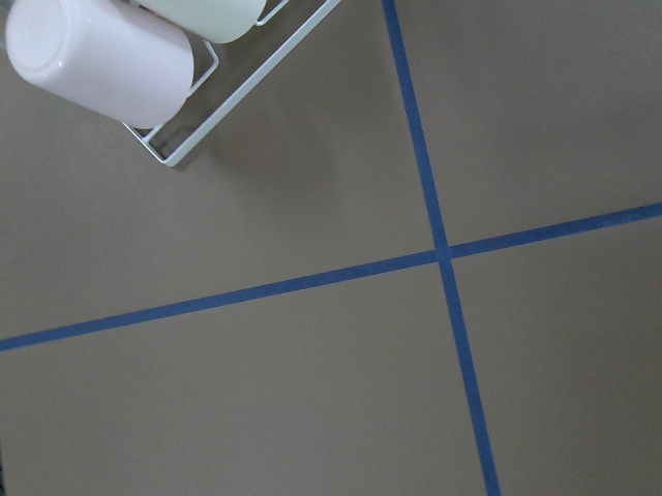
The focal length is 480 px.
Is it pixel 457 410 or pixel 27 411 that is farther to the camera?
pixel 27 411

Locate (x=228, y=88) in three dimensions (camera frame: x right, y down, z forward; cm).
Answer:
(-8.6, -13.5, 39.9)

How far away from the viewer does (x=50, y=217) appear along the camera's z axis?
0.415 m

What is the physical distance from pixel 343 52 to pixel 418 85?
66 millimetres

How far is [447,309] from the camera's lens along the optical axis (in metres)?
0.368

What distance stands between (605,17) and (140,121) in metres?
0.350

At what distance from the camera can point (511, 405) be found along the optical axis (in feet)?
1.177

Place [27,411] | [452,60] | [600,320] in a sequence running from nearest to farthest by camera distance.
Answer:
[600,320], [452,60], [27,411]

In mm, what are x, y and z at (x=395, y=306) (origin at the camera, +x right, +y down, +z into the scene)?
(50, 43, 373)

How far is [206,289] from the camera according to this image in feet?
1.292

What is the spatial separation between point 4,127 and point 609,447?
56.1 cm

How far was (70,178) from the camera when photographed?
41.5 cm

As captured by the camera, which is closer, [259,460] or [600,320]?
[600,320]

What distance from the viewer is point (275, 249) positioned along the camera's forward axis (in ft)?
1.273

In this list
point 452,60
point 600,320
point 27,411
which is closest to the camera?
point 600,320

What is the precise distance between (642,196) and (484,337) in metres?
0.156

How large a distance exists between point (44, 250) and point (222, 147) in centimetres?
18.0

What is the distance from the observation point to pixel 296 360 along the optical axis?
381 millimetres

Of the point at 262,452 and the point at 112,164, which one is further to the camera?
the point at 112,164

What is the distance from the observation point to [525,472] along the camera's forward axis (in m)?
0.355

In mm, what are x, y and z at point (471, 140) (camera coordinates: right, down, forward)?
(108, -86, 373)

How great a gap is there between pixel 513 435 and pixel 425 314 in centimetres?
10.9

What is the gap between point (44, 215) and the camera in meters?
0.416
